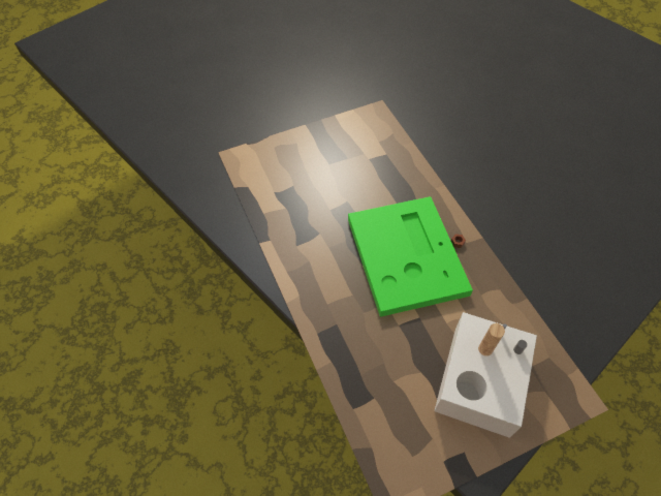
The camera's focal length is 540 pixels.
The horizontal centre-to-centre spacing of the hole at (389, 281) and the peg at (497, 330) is 140 millimetres.
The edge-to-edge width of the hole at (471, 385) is 32 millimetres.
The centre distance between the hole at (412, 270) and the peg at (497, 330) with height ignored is 135 millimetres.
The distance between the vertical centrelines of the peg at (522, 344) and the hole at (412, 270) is 156 millimetres.
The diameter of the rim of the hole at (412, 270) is 23 millimetres.
